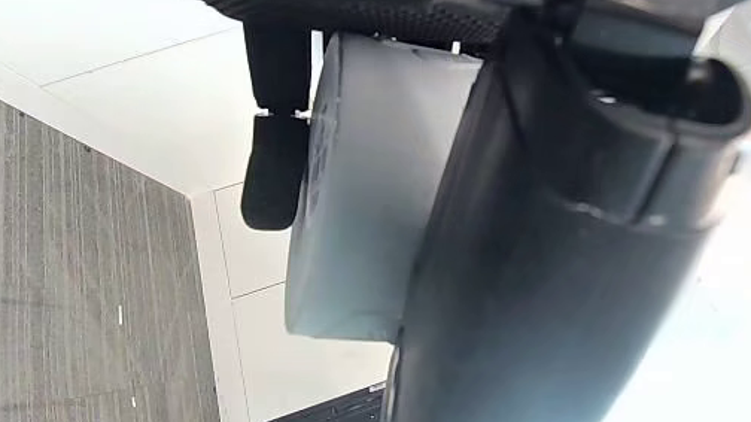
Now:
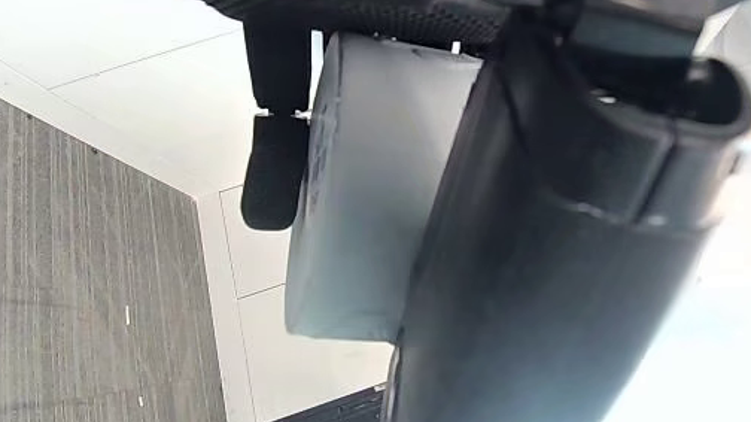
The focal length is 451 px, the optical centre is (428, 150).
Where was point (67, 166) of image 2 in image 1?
[60, 164]
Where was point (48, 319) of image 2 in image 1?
[40, 319]
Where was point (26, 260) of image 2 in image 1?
[17, 259]
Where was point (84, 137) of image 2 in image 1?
[77, 135]
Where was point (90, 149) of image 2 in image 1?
[83, 147]
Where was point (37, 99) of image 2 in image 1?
[30, 96]
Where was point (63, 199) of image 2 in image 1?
[55, 197]
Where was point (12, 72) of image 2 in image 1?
[4, 68]
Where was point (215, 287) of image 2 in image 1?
[209, 286]
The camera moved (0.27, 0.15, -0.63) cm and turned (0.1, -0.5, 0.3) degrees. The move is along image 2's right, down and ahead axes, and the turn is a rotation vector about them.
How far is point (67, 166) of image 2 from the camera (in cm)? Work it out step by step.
Same point in image 1: (60, 164)
Lens distortion: small
Without the rotation = (60, 164) rotated by (-0.1, 0.5, -0.3) degrees = (67, 167)
Shift in y = 167 − 166 = 1 px, too small to triangulate
Depth by eye ≈ 120.6 cm
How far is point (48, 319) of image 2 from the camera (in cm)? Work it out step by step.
Same point in image 1: (40, 319)
Lens distortion: small
Without the rotation = (40, 319) rotated by (-0.1, 0.5, -0.3) degrees = (47, 321)
Shift in y = 321 − 319 = 2 px, too small to triangulate
Depth by eye ≈ 99.7 cm
